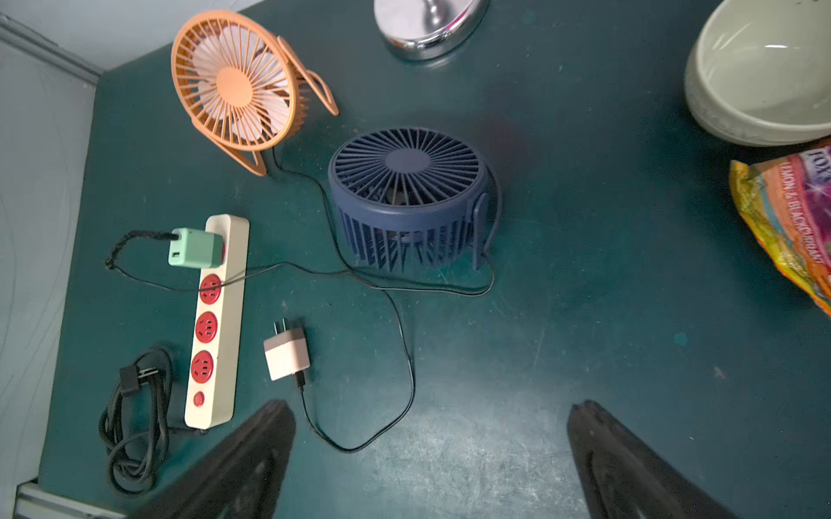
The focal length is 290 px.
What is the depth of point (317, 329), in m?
0.36
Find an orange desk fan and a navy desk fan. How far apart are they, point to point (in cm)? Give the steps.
Orange desk fan: pixel (240, 76), depth: about 32.1 cm
Navy desk fan: pixel (408, 177), depth: about 22.7 cm
Difference in the image plane: about 22.9 cm
Depth difference = 32.1 - 22.7 = 9.4 cm
Total distance = sqrt(difference in the image plane^2 + depth difference^2) = sqrt(22.9^2 + 9.4^2) = 24.8 cm
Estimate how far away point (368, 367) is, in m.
0.33
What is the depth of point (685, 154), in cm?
26.4
